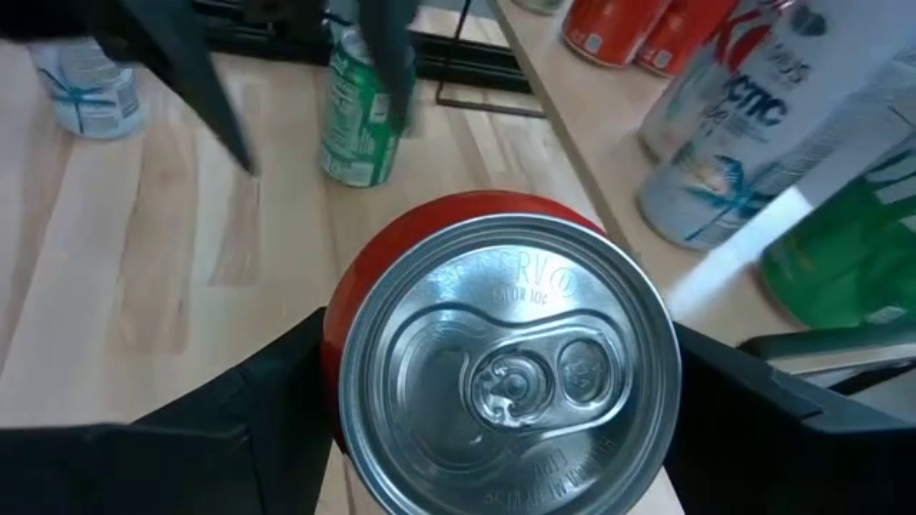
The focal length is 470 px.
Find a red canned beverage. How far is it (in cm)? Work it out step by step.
Position in the image: (501, 359)
Edges: (322, 353), (677, 353)
Size in pixels = 677 − 322 = 355 px
True size ≈ 6.0 cm
Depth = focal length × true size ÷ size in pixels = 470 × 6.0 ÷ 355 = 7.9 cm
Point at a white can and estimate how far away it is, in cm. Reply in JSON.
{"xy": [90, 86], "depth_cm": 32.4}
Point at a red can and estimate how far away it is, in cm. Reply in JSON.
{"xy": [608, 26], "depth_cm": 34.6}
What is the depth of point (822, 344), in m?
0.196
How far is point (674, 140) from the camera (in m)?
0.292
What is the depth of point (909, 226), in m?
0.197
